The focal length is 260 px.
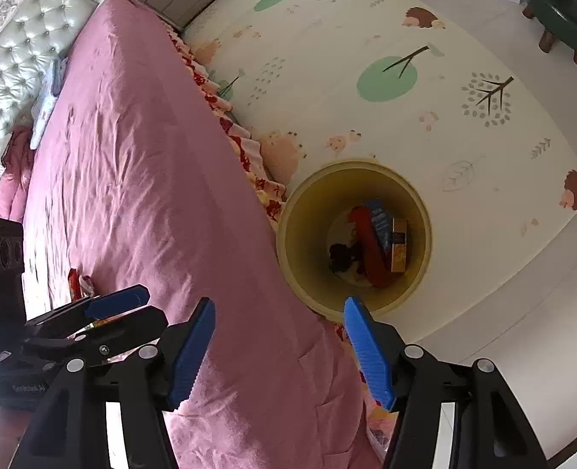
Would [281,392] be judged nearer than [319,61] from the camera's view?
Yes

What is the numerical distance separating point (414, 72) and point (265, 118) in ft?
1.731

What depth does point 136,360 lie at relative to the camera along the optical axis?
68 millimetres

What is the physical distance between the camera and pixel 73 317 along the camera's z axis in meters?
0.145

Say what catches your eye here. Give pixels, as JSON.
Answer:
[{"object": "tufted headboard", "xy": [11, 57]}]

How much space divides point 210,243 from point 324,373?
0.244m

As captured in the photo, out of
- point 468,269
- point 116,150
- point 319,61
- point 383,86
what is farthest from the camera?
point 319,61

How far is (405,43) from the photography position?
0.636 metres

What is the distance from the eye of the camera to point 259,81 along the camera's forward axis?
86.5cm

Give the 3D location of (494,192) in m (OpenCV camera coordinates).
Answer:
(0.556, -0.110, 0.541)

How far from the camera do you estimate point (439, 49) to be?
585 millimetres

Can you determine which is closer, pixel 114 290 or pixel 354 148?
pixel 114 290

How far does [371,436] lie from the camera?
30.4 centimetres

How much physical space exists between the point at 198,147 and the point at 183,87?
256 mm

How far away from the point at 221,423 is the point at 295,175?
0.689 metres

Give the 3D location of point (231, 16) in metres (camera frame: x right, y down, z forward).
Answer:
(-0.278, -1.107, 0.969)

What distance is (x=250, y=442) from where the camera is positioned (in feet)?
0.744

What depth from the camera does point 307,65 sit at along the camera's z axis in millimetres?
786
